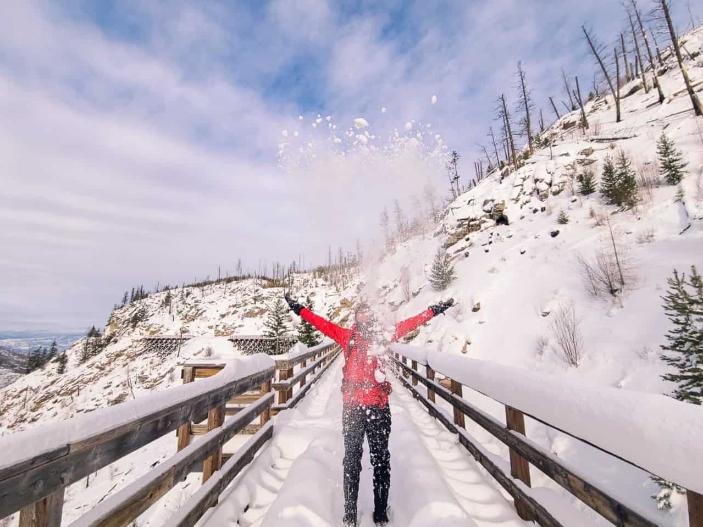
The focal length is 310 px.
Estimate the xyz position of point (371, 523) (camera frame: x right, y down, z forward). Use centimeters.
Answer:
(19, 245, 289)

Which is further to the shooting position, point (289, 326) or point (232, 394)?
point (289, 326)

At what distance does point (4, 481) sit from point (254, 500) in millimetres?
2677

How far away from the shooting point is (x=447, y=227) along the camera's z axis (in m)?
33.6

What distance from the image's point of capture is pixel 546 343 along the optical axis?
36.9 feet

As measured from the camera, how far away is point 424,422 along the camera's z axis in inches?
219

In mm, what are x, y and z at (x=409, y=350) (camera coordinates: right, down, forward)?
(1287, 1953, 6871)

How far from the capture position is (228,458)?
3.42 m

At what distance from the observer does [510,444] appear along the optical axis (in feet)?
9.07

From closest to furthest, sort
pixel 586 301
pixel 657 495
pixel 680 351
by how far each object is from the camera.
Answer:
1. pixel 657 495
2. pixel 680 351
3. pixel 586 301

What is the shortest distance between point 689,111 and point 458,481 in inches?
1312

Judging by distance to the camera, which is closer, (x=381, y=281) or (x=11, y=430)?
(x=381, y=281)

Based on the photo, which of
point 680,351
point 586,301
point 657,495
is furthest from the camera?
point 586,301

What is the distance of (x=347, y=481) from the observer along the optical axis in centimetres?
291

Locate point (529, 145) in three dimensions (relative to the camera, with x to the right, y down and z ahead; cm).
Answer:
(2177, -1442, 3772)

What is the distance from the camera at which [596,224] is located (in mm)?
17904

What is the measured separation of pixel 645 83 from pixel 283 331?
2020 inches

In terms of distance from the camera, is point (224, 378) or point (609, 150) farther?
point (609, 150)

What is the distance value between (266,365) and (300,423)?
5.39ft

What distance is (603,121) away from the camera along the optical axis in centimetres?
3303

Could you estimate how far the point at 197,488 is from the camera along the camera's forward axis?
540 cm

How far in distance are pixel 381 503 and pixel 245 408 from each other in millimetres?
1766

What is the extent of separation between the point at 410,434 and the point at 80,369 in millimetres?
91941
